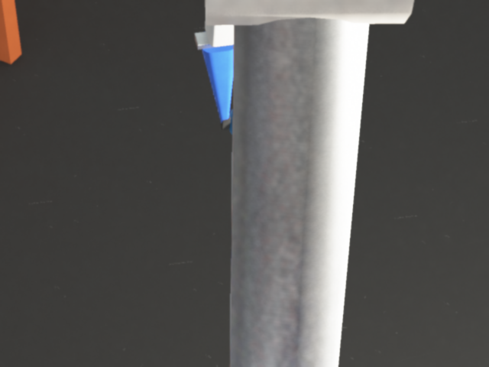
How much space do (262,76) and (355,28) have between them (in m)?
0.055

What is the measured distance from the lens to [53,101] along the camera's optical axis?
8.410 ft

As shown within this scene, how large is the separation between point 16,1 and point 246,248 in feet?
7.039

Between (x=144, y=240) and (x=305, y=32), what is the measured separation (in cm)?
167.7

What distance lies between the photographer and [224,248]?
7.515ft

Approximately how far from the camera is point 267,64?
66.4 cm

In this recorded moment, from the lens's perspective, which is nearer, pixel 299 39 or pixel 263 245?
pixel 299 39

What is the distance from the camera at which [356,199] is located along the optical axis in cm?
238.4

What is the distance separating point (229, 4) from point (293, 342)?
25.0cm

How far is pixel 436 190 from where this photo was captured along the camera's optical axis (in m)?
2.404

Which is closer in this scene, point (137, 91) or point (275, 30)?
point (275, 30)

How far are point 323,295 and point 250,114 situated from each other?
0.460 ft

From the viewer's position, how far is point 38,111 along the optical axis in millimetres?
2542

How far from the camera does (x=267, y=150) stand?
699 mm

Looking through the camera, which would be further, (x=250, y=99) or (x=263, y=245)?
(x=263, y=245)

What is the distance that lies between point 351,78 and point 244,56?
0.058 m

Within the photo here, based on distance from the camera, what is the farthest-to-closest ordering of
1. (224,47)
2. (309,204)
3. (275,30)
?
(224,47), (309,204), (275,30)

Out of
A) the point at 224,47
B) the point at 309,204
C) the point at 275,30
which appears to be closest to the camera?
the point at 275,30

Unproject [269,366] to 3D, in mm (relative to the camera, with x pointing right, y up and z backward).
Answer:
(16, -115, -807)

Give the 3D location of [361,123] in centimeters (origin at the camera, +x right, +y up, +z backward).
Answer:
(23.1, 11.9, -253.4)

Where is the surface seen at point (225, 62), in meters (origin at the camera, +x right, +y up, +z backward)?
(-0.017, 0.108, -1.145)

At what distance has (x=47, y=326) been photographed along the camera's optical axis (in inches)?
84.93

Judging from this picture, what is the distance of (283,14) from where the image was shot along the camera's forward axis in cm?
63.3
